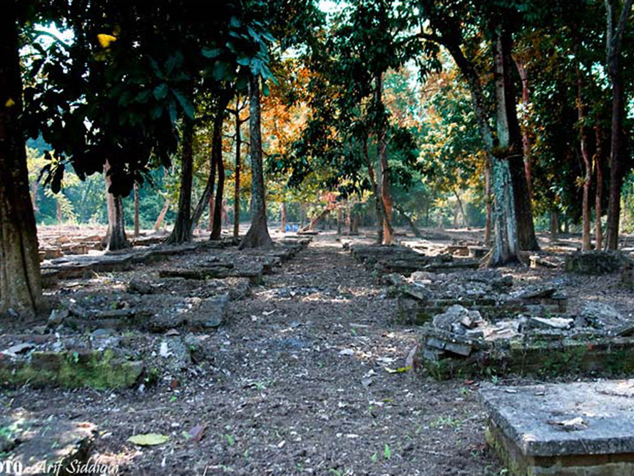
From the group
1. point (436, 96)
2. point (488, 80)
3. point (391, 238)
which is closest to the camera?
point (488, 80)

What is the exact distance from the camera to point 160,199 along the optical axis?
51435 mm

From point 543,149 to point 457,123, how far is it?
19.5 feet

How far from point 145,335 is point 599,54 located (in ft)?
44.2

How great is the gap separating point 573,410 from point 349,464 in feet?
4.00

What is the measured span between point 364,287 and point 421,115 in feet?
70.1

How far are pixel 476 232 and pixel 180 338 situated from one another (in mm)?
37048

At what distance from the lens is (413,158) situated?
43.7 ft

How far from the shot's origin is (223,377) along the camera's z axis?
4492mm

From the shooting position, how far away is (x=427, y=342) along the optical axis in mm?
4433

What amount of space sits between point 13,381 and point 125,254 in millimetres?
8768

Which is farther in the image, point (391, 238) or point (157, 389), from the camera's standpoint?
point (391, 238)

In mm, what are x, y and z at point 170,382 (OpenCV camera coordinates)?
(-1185, 1163, 4178)

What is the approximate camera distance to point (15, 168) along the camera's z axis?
5601 millimetres

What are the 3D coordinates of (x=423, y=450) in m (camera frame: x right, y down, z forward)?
(0.62, 1.24, 3.00)

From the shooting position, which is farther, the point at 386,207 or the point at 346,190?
the point at 386,207

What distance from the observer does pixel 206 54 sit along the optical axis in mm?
4106

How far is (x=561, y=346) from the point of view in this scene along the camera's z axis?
14.0 feet

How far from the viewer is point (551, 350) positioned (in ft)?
14.1

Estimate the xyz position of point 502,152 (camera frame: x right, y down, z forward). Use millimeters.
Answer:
(3902, -1801, 10761)

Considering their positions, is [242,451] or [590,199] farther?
[590,199]

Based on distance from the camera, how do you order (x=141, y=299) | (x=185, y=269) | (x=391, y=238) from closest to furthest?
(x=141, y=299) < (x=185, y=269) < (x=391, y=238)

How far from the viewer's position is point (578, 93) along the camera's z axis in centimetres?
1412
